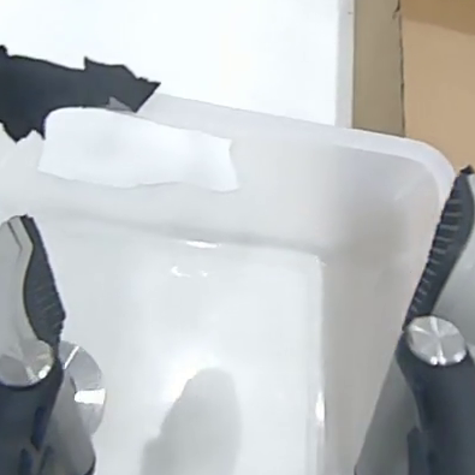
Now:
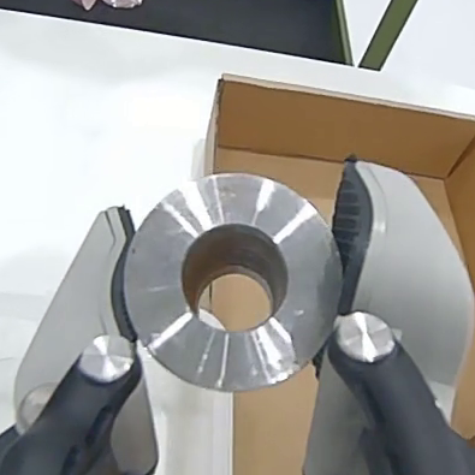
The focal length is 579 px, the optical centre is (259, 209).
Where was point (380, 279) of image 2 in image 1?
moved
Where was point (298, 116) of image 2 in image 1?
out of view
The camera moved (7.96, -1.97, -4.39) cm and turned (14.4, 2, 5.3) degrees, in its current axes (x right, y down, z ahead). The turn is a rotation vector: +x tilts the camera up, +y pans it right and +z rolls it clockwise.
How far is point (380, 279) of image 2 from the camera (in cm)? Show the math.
Match in image 1: it moved, so can't triangulate
Depth: about 10.3 cm
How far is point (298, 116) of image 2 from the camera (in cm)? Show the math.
Match in image 1: out of view, so can't triangulate
Depth: about 43.1 cm
